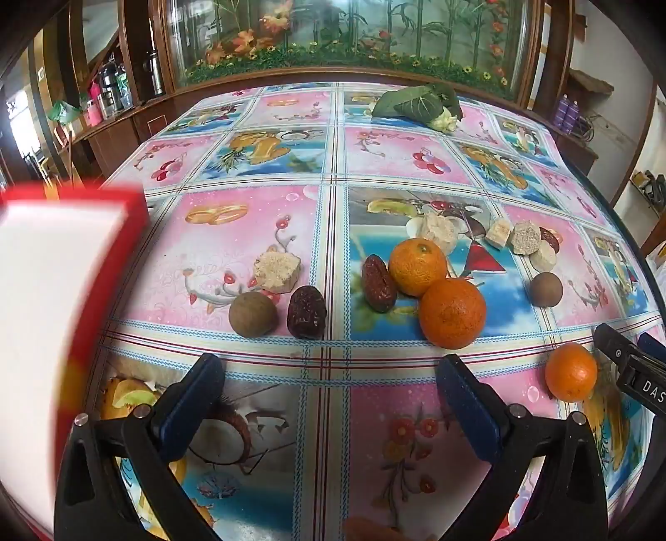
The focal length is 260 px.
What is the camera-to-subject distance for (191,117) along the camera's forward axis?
1.112 ft

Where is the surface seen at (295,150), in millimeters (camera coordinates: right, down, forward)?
(-36, -137, 240)

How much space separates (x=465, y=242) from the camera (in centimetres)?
16.3

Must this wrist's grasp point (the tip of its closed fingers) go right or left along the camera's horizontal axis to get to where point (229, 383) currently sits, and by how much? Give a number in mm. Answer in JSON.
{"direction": "left", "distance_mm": 47}

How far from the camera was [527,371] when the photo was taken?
0.107m

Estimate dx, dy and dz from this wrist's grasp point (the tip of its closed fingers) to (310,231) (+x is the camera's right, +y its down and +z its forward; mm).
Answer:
(-13, -68, 35)

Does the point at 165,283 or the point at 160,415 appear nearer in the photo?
the point at 160,415

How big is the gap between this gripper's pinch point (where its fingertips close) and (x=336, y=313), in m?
0.019

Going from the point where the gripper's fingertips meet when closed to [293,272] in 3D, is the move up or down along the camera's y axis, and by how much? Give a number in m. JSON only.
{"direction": "up", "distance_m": 0.040}

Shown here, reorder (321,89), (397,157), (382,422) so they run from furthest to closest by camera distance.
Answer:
(321,89) → (397,157) → (382,422)

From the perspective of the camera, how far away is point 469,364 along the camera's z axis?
0.369ft

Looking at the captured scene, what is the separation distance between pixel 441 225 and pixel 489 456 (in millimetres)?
132

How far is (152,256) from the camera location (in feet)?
0.507

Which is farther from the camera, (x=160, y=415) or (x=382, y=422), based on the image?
(x=382, y=422)

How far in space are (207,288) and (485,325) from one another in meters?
0.162

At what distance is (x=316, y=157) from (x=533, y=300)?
0.729ft

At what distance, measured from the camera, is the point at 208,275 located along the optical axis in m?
0.144

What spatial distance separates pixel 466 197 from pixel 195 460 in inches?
10.36

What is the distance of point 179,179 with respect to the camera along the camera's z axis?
0.216m

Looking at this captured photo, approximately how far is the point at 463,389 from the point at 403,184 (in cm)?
17.1

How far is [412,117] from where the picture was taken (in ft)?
0.989

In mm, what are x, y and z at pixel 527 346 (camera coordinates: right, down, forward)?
(116, 38, 115)

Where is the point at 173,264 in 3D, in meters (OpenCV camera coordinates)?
(-0.105, -0.011, 0.149)

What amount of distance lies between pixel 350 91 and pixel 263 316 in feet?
1.393

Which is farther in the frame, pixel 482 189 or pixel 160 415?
pixel 482 189

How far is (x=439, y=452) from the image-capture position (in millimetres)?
87

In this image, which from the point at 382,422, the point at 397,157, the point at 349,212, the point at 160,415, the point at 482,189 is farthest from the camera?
the point at 397,157
